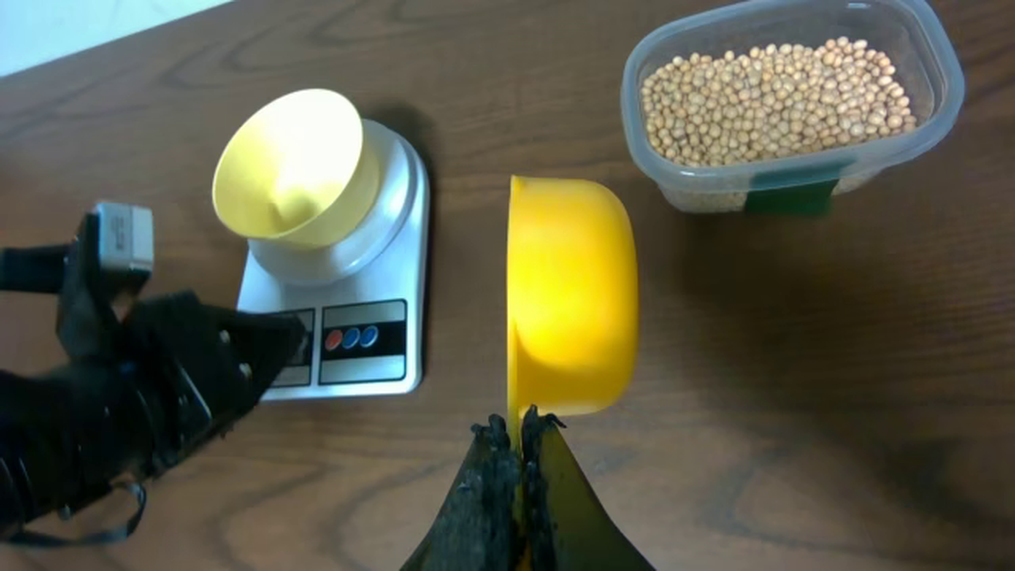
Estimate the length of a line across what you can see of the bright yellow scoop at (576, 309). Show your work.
Real span: about 2.6 cm
Edges: (508, 309), (636, 309)
Apparent span = 636 - 508 = 128 px
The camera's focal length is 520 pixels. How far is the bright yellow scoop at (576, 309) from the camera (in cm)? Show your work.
Depth = focal length * real span / apparent span = 520 * 2.6 / 128 = 10.6 cm
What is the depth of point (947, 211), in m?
0.293
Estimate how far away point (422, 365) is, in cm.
35.3
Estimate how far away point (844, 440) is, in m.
0.266
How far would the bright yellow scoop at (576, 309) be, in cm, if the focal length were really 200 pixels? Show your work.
Depth = focal length * real span / apparent span = 200 * 2.6 / 128 = 4.1 cm
